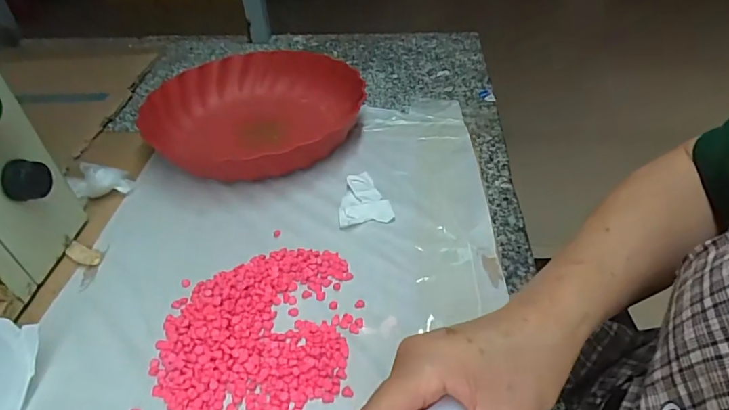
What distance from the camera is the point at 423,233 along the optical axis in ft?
1.302

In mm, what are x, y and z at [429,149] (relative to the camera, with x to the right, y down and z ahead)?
(73, -62, 500)

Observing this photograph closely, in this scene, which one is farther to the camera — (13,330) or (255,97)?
(255,97)

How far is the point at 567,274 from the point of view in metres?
0.261

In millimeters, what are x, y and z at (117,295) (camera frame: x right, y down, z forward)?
(-204, 75, 373)

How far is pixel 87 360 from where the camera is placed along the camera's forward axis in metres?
0.325

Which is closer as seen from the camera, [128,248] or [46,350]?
[46,350]

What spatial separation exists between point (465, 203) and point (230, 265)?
0.222m

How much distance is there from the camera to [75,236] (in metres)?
0.416

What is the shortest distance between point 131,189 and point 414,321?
329 mm

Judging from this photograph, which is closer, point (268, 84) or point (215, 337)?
point (215, 337)

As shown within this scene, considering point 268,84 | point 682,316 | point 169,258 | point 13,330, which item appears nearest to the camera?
point 682,316

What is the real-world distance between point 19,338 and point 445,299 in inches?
11.86

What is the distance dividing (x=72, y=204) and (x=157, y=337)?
17.2 cm

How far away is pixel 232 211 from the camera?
434 mm

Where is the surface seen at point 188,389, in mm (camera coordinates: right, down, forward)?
(-115, 121, 294)

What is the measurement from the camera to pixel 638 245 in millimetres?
292

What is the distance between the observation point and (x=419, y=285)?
357 mm

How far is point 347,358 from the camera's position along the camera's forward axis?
30.9 cm

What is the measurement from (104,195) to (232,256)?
0.176 meters

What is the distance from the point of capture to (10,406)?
0.947 feet

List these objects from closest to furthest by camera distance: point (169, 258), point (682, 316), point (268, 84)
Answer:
point (682, 316) → point (169, 258) → point (268, 84)

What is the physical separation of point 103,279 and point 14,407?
0.116 meters
